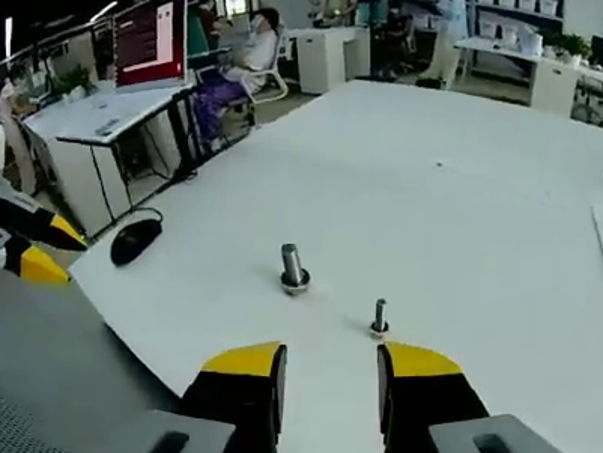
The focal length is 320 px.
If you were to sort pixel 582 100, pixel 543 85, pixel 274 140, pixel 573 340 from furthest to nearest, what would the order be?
pixel 582 100, pixel 543 85, pixel 274 140, pixel 573 340

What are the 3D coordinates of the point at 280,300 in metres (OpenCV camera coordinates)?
(-0.026, 0.091, 0.384)

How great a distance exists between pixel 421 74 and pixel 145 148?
12.538 ft

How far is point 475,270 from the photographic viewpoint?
37.3cm

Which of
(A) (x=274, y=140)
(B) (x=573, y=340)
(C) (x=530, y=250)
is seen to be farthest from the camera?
(A) (x=274, y=140)

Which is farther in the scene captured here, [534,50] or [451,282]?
[534,50]

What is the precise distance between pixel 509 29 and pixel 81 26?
7.302 meters

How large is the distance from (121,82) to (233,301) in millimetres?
776

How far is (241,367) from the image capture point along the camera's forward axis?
8.7cm

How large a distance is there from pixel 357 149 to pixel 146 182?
2035 millimetres

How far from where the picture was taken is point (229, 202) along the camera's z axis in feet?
1.874

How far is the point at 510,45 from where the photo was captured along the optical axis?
7.579 ft

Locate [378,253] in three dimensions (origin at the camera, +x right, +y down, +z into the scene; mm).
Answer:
(105, 38, 426)

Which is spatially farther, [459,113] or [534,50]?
[534,50]

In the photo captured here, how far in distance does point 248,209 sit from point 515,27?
18.389 ft

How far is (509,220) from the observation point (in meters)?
0.435

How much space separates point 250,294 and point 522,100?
452.0 centimetres

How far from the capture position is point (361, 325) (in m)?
0.341

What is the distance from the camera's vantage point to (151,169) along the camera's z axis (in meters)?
2.377

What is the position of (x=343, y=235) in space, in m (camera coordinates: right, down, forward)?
(0.062, 0.013, 0.465)

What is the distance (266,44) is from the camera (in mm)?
2214

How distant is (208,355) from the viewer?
330mm
